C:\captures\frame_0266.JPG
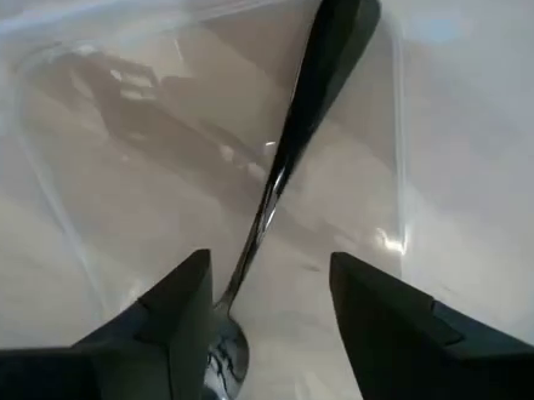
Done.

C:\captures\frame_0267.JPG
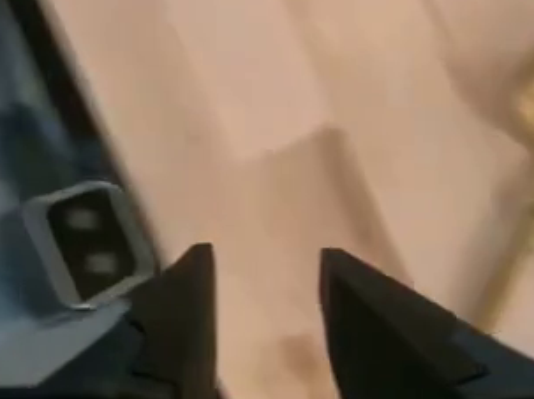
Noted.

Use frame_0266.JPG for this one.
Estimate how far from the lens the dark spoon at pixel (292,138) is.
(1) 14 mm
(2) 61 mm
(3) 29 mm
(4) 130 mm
(4) 130 mm

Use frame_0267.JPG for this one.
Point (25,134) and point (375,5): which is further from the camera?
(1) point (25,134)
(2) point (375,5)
(1) point (25,134)

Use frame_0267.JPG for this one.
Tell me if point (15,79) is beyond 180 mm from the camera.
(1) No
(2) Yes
(2) Yes

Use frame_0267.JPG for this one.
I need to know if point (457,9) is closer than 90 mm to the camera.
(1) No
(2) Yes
(1) No

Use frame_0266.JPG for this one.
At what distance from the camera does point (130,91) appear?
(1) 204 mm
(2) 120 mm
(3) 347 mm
(2) 120 mm

